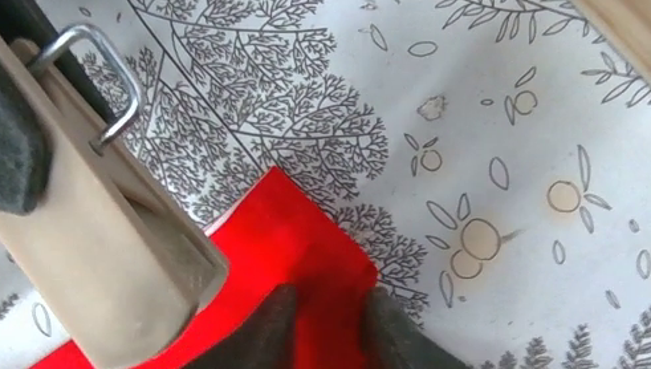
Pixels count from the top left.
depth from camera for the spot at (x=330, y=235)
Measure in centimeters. The spot at (x=330, y=235) sits about 15.3cm away.
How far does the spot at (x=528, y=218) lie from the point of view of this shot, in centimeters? Somewhere near 15.0cm.
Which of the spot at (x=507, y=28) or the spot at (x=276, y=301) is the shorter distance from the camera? The spot at (x=276, y=301) is closer to the camera.
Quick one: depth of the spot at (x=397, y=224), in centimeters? Depth: 15.3cm.
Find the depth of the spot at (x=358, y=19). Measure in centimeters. 15.8cm.
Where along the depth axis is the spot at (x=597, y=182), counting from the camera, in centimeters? Roughly 14.9cm from the viewpoint.
